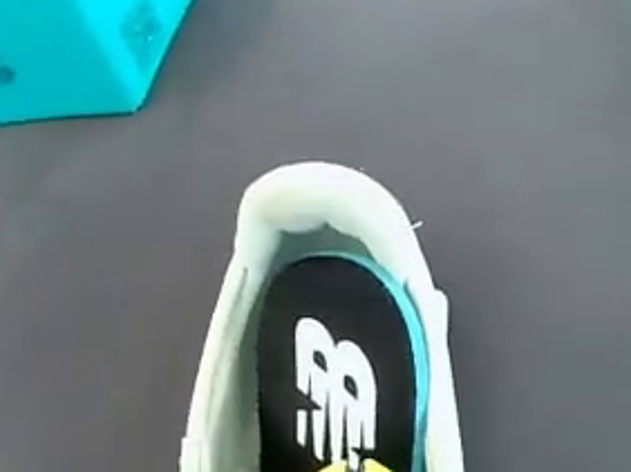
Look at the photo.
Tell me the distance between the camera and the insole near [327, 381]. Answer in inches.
It's 5.0 inches away.
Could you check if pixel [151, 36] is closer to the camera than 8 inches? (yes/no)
no
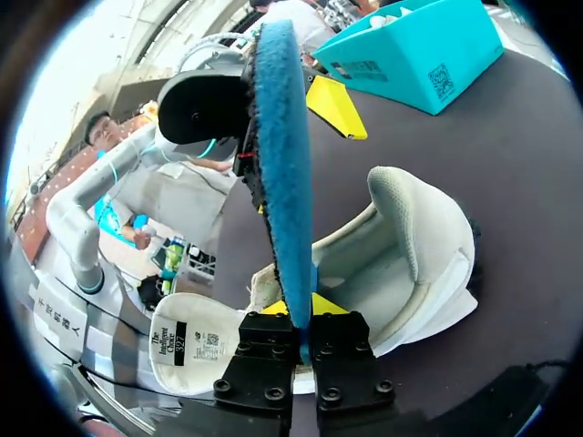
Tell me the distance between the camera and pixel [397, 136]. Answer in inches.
It's 9.1 inches away.
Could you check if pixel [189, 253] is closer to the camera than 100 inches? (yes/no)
yes
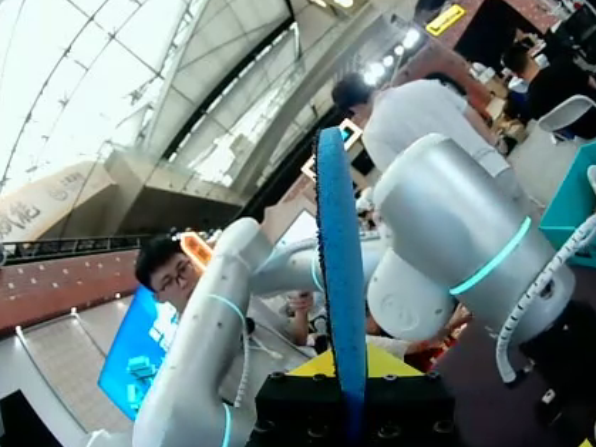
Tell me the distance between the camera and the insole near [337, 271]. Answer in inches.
It's 3.3 inches away.
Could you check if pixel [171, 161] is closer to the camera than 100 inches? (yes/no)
no
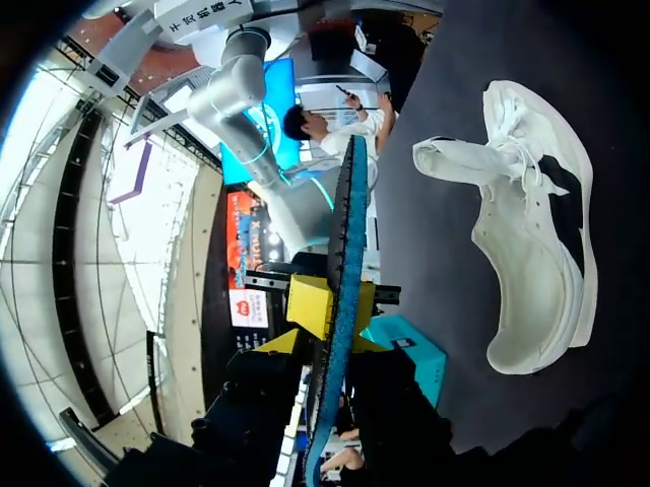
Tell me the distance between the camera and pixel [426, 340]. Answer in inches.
It's 17.8 inches away.
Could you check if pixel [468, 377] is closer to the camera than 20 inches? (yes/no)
yes
